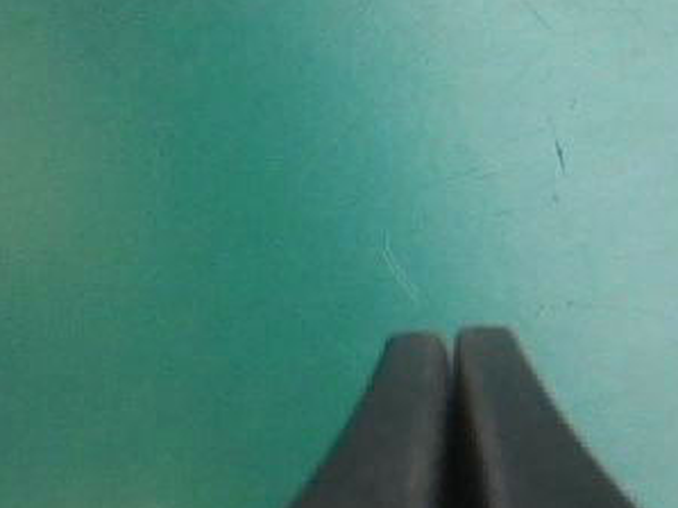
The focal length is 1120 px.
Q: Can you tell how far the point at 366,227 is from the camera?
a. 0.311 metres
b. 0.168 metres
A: a
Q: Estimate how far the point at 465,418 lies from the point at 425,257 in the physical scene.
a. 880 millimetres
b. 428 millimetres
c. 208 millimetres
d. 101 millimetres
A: c
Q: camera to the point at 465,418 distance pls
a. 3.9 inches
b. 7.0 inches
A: a
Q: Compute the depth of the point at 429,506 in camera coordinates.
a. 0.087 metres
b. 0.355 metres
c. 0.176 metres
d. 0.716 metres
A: a
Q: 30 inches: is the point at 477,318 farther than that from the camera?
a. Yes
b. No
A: b
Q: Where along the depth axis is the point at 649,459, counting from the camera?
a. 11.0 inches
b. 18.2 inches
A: a
